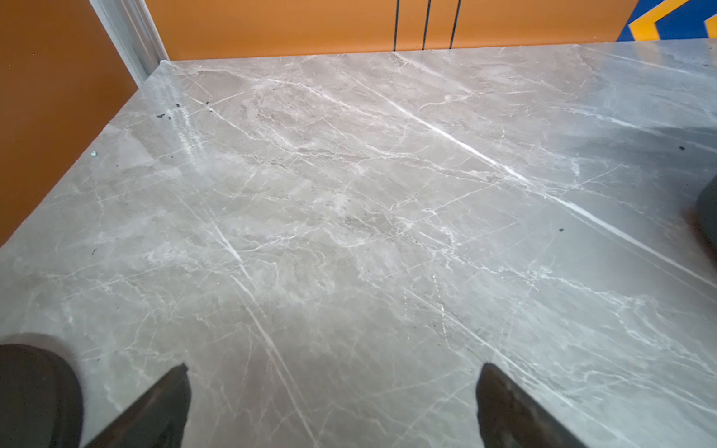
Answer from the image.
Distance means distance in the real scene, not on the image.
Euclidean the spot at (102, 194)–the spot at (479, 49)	41.7 cm
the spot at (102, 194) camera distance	23.6 cm
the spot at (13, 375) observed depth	14.4 cm
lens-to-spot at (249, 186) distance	23.8 cm
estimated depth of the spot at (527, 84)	31.8 cm
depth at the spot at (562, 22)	38.5 cm
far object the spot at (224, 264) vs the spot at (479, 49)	the spot at (479, 49)
